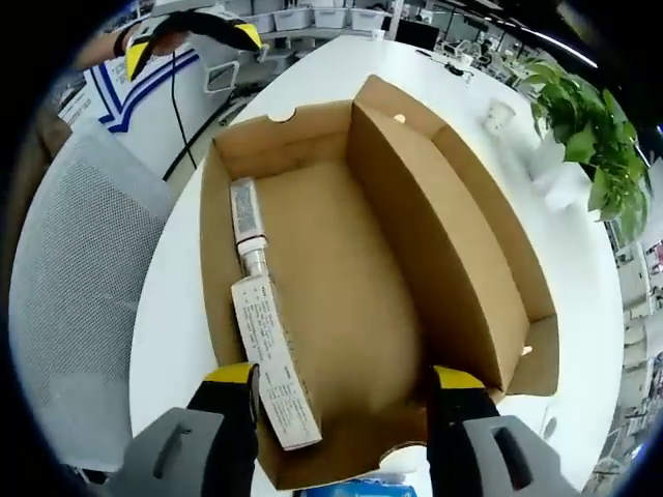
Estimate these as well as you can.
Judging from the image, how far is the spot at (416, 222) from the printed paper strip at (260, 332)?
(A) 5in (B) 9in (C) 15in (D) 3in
(A)
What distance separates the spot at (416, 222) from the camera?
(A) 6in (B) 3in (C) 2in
(A)
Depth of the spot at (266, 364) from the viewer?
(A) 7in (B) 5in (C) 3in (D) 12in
(B)
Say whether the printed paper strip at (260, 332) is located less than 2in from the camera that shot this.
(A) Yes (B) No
(B)
